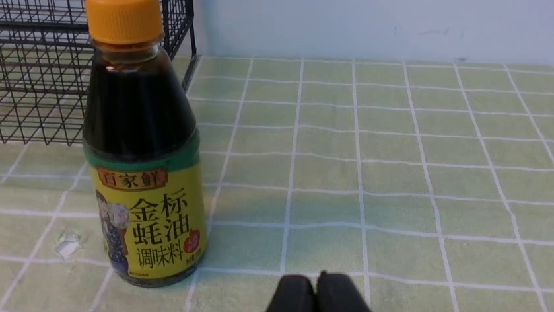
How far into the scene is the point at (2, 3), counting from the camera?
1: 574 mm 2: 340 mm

1

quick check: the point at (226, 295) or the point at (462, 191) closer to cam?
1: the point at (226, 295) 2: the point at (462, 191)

1

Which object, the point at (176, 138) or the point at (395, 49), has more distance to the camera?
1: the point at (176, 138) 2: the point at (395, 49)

2

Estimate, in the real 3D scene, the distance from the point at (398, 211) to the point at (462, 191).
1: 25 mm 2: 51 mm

2

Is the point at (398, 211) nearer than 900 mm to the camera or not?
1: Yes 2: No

1

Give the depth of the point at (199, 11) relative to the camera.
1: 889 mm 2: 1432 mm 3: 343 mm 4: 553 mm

4

